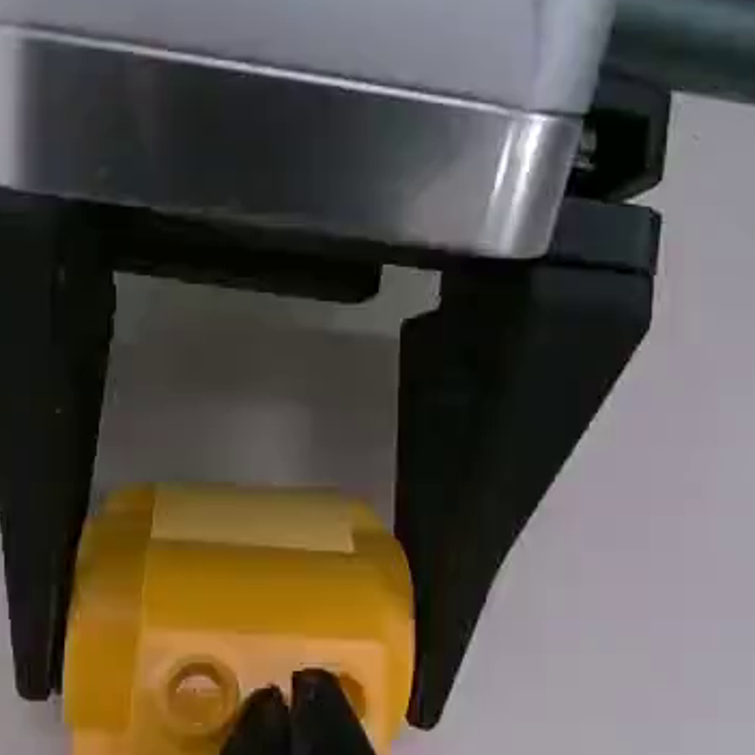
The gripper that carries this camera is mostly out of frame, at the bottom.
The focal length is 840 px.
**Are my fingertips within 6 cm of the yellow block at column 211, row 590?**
yes

